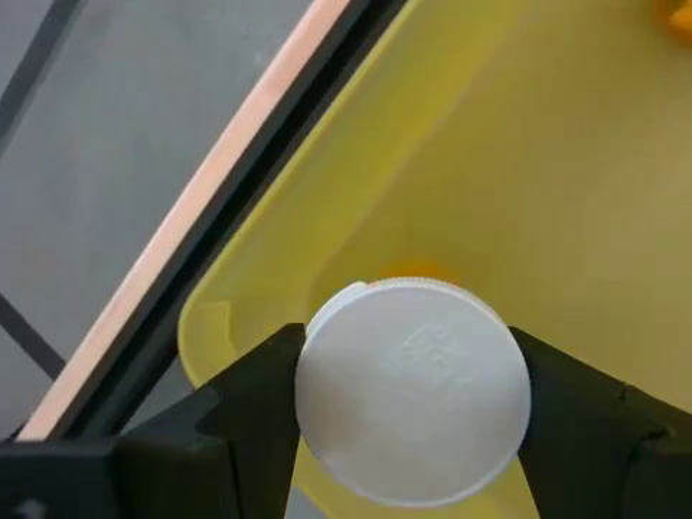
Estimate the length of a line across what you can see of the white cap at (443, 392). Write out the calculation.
Actual size ≈ 4.4 cm
Endpoints: (296, 392), (529, 392)
Size in pixels = 529 - 296 = 233 px
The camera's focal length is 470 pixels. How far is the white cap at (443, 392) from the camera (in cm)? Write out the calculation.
Depth = focal length × actual size / size in pixels = 470 × 4.4 / 233 = 8.9 cm
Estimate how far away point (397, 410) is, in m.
0.086
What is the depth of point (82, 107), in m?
1.154
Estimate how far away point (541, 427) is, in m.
0.084
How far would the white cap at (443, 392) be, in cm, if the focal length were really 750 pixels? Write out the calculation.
Depth = focal length × actual size / size in pixels = 750 × 4.4 / 233 = 14.2 cm
